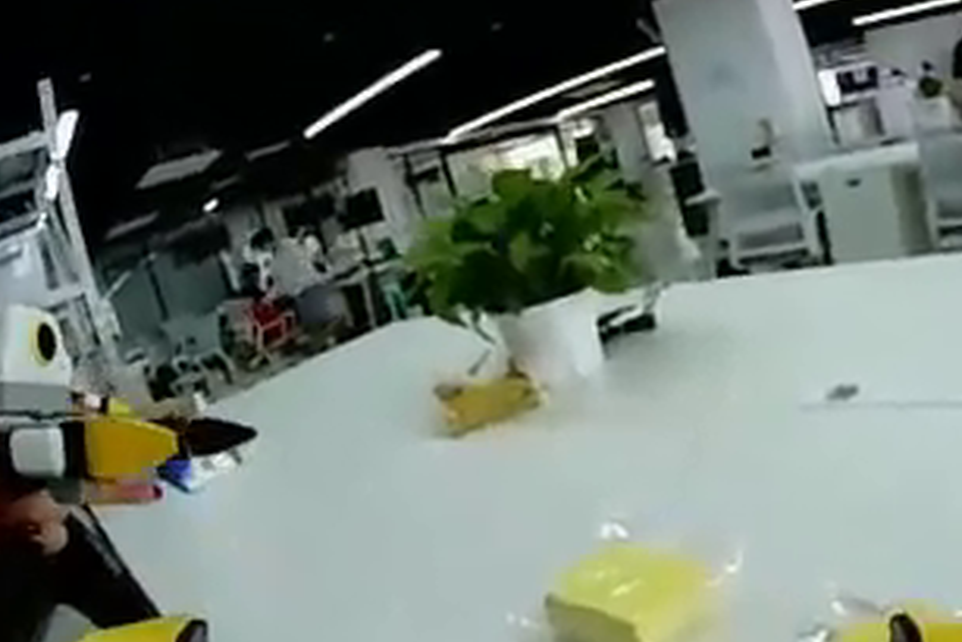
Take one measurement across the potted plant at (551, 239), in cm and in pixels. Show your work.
Actual span ≈ 29.7 cm
Edge pixels: (493, 323), (605, 161)
Span in the image = √((605 − 493)² + (323 − 161)²) = 197 px
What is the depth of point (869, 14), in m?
5.590
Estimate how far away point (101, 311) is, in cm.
191.1
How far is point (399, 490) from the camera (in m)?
0.781
